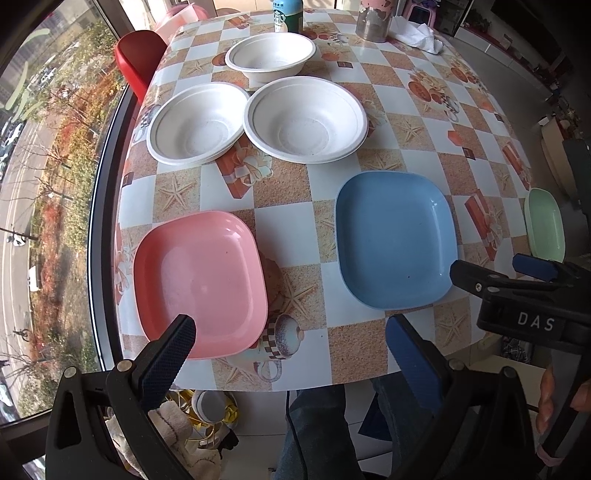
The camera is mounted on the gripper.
the pink plate near (x=201, y=282) depth (millimeters): 219
the point at (x=293, y=98) to the pink plate near (x=201, y=282) straight line (millimeters): 238
distance from camera to the point at (x=338, y=312) (millimeters): 217
the point at (x=458, y=169) depth (millimeters): 239
